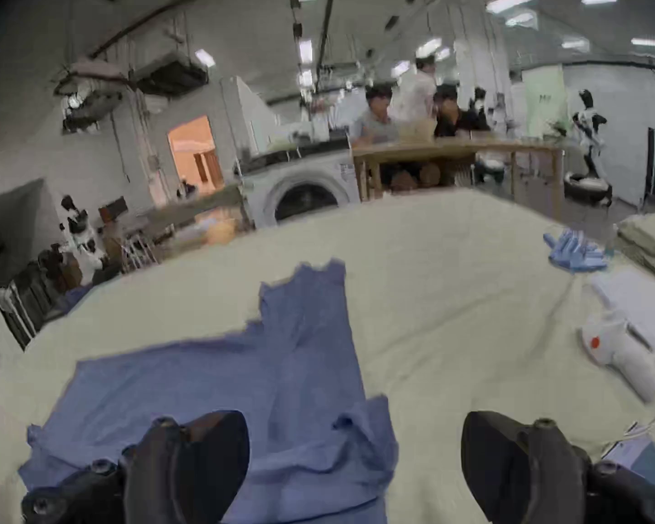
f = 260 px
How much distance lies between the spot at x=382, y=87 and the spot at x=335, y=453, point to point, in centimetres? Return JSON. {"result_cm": 224.1}
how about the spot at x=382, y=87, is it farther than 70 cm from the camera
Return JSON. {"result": true}
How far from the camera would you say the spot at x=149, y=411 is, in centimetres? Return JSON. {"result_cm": 23.6}
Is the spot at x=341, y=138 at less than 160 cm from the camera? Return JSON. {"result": true}
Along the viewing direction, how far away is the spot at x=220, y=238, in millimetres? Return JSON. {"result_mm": 1574}
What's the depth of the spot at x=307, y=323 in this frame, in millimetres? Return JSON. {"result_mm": 323}
